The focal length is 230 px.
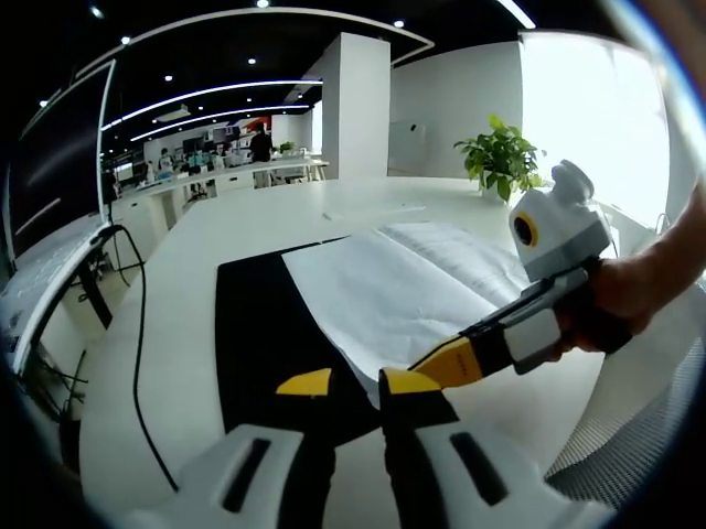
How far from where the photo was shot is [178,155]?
389.8 cm

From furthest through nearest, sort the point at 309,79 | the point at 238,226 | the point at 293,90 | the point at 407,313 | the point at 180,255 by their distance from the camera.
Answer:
the point at 293,90
the point at 309,79
the point at 238,226
the point at 180,255
the point at 407,313

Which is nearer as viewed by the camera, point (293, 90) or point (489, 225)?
point (489, 225)

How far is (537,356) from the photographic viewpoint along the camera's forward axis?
9.1cm

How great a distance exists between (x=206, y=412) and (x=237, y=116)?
708.0 centimetres

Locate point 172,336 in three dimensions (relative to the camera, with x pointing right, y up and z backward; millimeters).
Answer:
(-212, -84, -197)

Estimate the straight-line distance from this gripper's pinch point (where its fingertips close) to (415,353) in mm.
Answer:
97

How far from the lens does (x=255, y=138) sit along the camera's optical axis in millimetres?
3697

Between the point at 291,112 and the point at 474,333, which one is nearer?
the point at 474,333

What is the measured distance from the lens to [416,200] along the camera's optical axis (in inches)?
29.11

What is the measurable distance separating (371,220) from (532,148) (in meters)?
0.77

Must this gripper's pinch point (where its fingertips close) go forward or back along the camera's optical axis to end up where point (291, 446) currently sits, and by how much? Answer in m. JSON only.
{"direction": "back", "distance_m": 0.067}

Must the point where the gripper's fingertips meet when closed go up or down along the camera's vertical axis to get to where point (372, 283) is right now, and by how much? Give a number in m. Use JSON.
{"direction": "up", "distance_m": 0.033}

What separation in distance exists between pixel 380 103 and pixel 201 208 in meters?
2.77

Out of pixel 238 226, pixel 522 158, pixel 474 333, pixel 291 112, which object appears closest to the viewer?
pixel 474 333

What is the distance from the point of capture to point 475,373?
0.369 ft

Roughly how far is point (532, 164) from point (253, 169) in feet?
7.75

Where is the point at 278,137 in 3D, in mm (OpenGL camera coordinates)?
(-2167, 3565, -5570)

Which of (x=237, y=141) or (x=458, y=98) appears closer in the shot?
(x=458, y=98)

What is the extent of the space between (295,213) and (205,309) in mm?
393

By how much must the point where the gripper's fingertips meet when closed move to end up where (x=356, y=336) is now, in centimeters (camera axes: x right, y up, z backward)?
(-0.2, -1.2, -10.2)

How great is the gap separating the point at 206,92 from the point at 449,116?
15.359 ft

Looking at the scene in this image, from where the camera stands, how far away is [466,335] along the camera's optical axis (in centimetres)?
12.7

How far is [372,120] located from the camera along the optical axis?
8.556 feet

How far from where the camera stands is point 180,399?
13.5 centimetres

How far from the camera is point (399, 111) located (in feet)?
10.58

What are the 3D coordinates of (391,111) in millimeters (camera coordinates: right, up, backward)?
(608, 2629, -3357)
